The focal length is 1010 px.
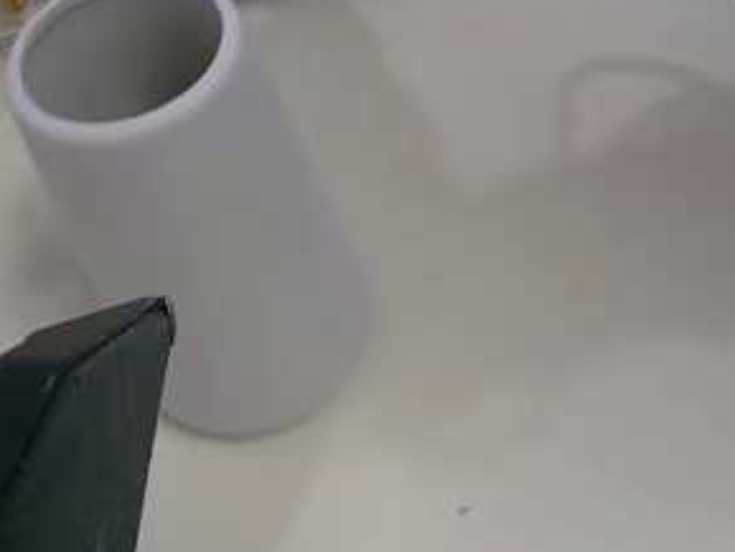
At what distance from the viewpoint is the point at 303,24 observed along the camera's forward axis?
42.7 cm

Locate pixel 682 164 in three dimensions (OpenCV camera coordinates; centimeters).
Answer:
(11.5, -4.1, 36.0)

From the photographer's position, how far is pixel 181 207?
24.9 centimetres

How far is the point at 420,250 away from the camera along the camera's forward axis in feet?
1.173

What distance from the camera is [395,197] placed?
0.372 meters

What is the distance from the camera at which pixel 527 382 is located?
32.4 centimetres

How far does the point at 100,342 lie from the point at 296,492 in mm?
240

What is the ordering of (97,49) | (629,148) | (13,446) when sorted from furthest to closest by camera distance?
(629,148) > (97,49) > (13,446)

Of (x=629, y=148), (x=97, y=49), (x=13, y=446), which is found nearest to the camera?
(x=13, y=446)

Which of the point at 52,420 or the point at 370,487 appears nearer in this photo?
the point at 52,420

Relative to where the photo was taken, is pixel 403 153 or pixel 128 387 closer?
pixel 128 387

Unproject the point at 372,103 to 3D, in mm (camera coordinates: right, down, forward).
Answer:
(2, -69, 398)

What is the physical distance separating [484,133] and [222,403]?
0.147m

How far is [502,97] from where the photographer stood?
390mm

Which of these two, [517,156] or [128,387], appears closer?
[128,387]

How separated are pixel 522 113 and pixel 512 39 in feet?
0.130

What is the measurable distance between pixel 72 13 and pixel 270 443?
14.8cm

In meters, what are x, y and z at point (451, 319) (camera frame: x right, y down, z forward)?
(0.029, 0.015, 0.341)

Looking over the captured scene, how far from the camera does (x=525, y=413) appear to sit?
0.319 m

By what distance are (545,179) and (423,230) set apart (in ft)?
0.161

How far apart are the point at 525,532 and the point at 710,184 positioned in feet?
0.474

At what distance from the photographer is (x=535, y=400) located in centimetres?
32.1

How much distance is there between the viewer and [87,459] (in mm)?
80
